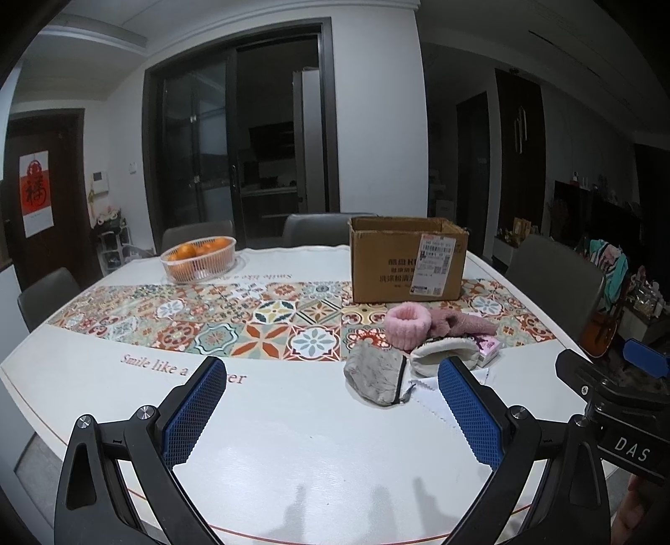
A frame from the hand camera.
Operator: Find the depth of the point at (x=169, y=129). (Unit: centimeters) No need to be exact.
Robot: around 147 centimeters
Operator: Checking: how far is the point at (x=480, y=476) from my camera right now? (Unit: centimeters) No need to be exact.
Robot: around 18 centimeters
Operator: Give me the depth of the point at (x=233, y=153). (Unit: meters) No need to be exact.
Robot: around 1.56 meters
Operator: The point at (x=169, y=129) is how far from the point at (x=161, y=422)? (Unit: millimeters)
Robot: around 2283 millimeters
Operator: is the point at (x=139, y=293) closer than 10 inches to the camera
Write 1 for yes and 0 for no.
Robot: 0
